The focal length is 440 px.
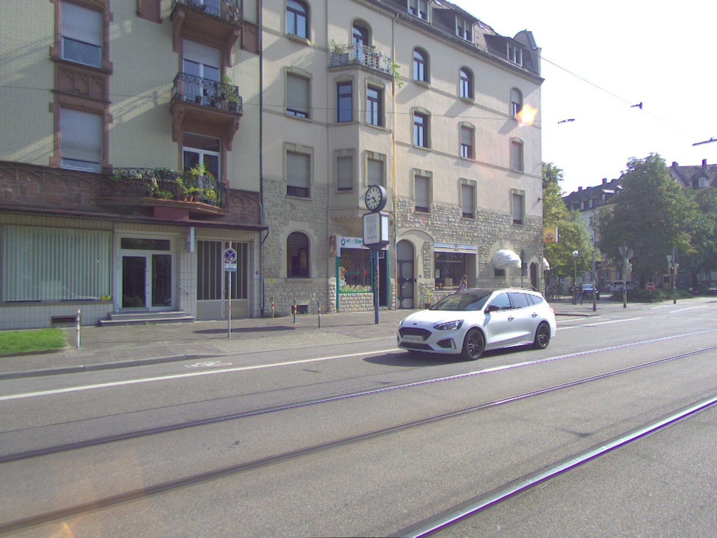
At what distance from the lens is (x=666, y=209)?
40.3 meters

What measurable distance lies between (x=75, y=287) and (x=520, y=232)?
2545 centimetres

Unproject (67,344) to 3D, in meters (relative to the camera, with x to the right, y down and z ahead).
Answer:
(-6.87, 1.72, 10.43)

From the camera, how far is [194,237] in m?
17.4

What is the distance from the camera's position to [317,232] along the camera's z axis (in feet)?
67.0

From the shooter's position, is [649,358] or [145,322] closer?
[649,358]

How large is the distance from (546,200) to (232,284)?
3030 centimetres

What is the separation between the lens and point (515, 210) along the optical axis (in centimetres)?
2984

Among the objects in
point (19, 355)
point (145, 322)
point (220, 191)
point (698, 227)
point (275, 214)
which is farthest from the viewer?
point (698, 227)

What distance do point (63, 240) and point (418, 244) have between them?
53.1ft

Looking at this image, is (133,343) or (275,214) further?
(275,214)

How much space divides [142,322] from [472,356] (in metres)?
11.3

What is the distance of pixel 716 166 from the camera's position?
2915 inches

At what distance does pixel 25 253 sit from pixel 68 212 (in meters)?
1.88

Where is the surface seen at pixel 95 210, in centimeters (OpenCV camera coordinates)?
(-856, -181, 1442)

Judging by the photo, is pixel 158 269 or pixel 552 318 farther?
pixel 158 269

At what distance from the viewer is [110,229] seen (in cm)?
1593

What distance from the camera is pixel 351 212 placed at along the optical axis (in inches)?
802

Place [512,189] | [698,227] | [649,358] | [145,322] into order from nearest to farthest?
[649,358]
[145,322]
[512,189]
[698,227]

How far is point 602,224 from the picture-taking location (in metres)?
47.2

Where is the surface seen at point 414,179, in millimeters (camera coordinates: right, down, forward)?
(3125, -4787, 24481)

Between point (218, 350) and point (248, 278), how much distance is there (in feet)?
26.6

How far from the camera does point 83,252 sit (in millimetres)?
15026
